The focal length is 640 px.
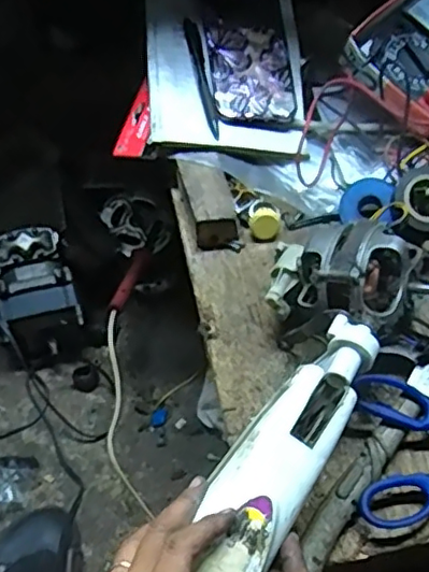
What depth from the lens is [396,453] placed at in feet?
1.572

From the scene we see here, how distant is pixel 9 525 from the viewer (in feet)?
2.524

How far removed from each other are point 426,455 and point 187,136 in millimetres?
356

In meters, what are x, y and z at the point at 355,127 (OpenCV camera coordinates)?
(0.143, -0.160, 0.657)

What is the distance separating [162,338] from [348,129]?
406 mm

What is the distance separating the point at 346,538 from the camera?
0.446 m

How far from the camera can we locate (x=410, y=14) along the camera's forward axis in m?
0.649

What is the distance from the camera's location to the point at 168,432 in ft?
2.757

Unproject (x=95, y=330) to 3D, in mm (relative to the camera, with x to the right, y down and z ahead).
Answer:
(-163, 63, 889)

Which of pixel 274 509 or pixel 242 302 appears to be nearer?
pixel 274 509

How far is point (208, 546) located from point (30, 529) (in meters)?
0.447

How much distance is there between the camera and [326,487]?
18.27 inches

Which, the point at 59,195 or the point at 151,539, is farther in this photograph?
the point at 59,195

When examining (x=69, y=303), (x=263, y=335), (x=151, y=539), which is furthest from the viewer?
(x=69, y=303)

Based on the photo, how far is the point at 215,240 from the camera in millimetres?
598

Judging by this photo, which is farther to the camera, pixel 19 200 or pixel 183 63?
pixel 19 200

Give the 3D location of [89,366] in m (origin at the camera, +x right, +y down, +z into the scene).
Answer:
(-0.169, 0.110, 0.874)

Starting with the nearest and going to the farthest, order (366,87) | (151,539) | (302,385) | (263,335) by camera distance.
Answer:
(151,539), (302,385), (263,335), (366,87)

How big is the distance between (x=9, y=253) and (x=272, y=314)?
0.414 m

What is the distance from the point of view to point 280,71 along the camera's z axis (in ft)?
2.143

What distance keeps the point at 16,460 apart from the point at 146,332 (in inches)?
9.69

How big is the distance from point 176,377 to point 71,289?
18.5 centimetres

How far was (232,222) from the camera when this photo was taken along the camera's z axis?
0.594m
